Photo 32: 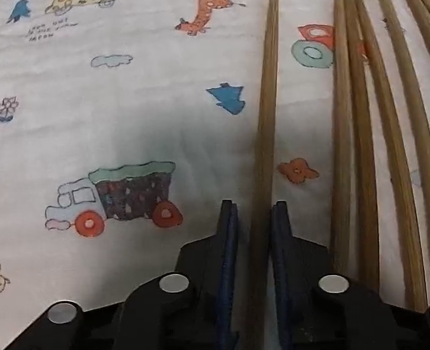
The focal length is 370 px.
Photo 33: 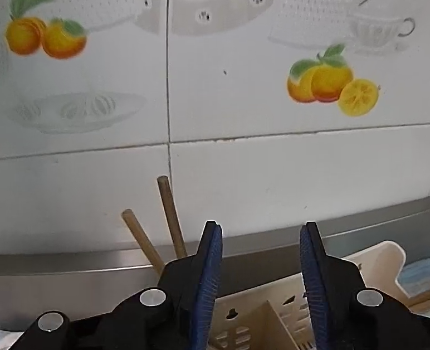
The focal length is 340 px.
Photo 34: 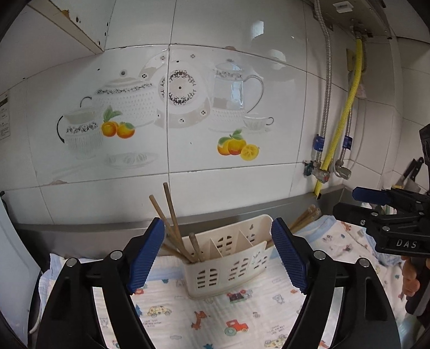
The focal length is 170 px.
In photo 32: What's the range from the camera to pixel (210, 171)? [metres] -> 0.141
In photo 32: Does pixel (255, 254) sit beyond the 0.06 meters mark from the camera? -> yes
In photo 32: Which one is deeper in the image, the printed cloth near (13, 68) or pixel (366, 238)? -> printed cloth near (13, 68)
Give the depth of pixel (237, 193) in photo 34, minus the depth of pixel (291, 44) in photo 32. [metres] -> 0.228
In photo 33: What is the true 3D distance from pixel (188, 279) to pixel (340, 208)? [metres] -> 0.310
